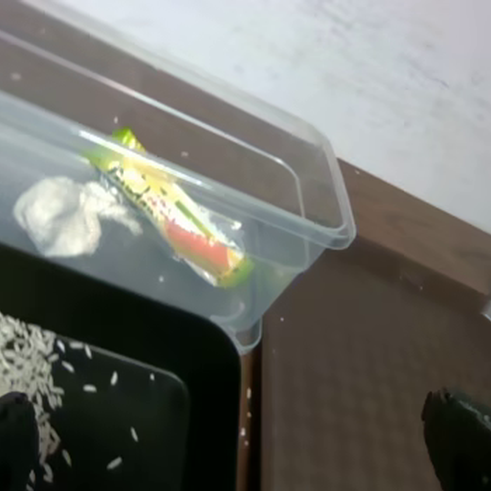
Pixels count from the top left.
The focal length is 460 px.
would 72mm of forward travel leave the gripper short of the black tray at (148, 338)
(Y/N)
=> Y.
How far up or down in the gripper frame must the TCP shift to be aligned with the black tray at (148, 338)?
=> 75mm down.
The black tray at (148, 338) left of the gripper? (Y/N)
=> Y.
